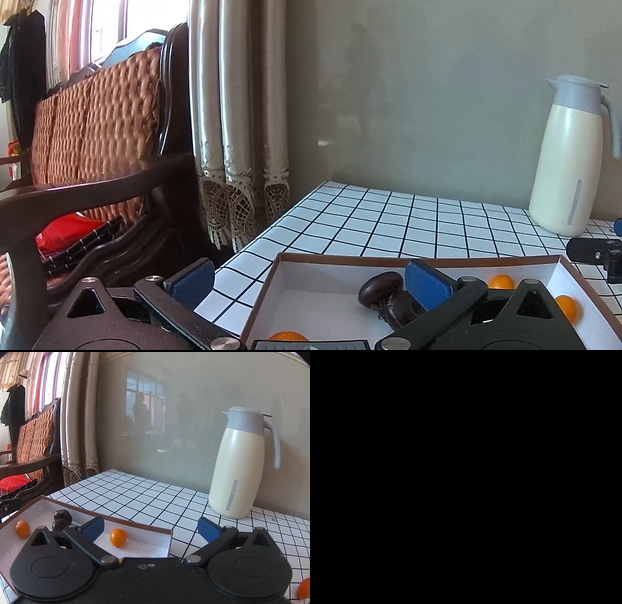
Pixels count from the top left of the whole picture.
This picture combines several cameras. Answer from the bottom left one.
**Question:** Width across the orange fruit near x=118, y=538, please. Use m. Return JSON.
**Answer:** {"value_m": 0.031}

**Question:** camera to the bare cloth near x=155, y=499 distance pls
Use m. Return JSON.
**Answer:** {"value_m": 0.414}

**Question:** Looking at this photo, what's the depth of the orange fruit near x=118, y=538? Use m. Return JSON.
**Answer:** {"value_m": 0.233}

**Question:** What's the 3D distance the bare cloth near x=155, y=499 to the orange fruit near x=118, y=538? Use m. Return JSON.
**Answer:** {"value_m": 0.199}

